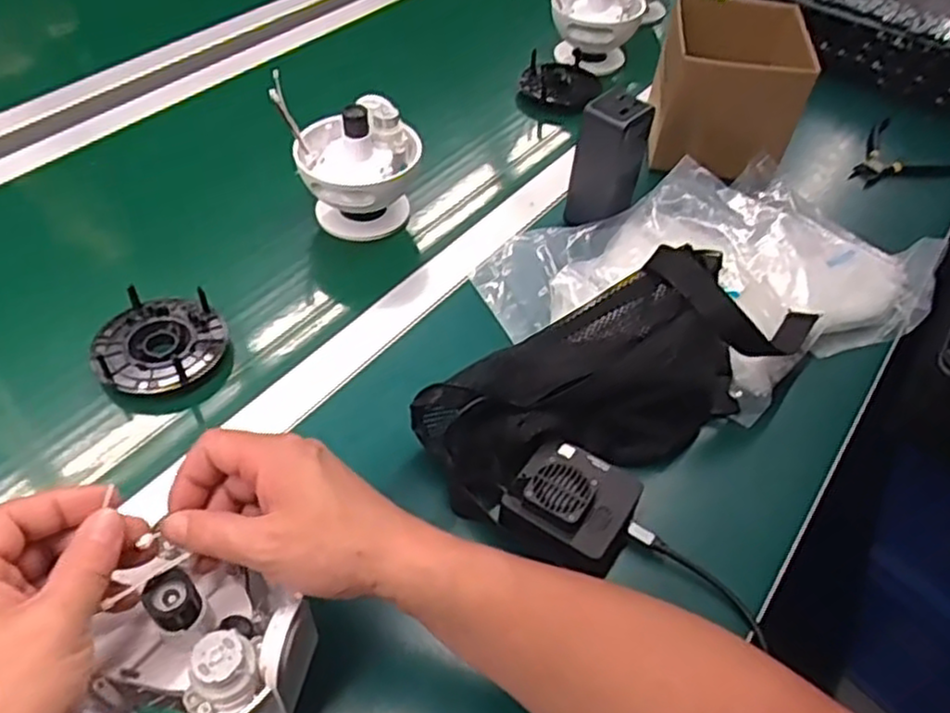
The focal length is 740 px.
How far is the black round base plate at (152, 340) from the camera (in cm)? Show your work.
Edges: (92, 342), (229, 342)
Physical size ≈ 11.2 cm
Size in pixels = 229 - 92 = 137 px
Depth = focal length · physical size / size in pixels = 740 · 11.2 / 137 = 60.5 cm
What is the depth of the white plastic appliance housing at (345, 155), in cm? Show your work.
Edges: (277, 68), (342, 239)
Physical size ≈ 17.1 cm
Size in pixels = √((342 - 277)² + (239 - 68)²) = 183 px
Depth = focal length · physical size / size in pixels = 740 · 17.1 / 183 = 69.1 cm
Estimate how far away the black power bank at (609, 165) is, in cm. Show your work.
Edges: (618, 87), (591, 222)
Physical size ≈ 12.7 cm
Size in pixels = √((618 - 591)² + (222 - 87)²) = 138 px
Depth = focal length · physical size / size in pixels = 740 · 12.7 / 138 = 68.1 cm
